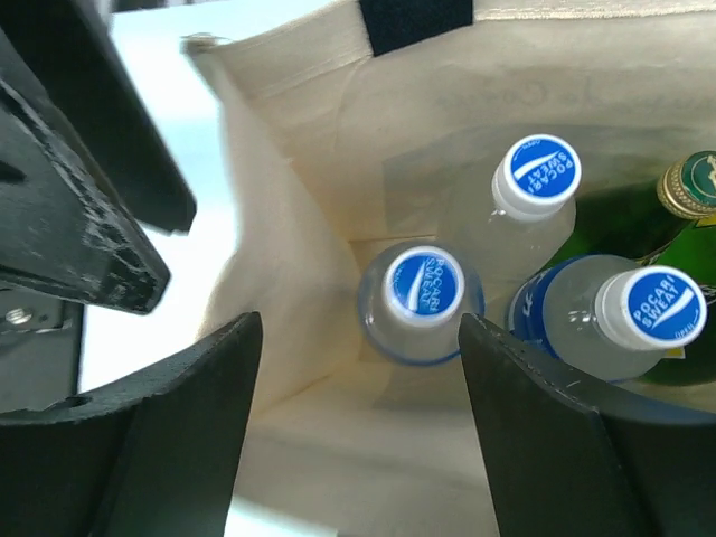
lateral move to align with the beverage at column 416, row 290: right 0.8 inches
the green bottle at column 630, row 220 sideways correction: right 5.6 inches
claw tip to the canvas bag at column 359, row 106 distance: 3.4 inches
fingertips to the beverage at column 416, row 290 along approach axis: 0.5 inches
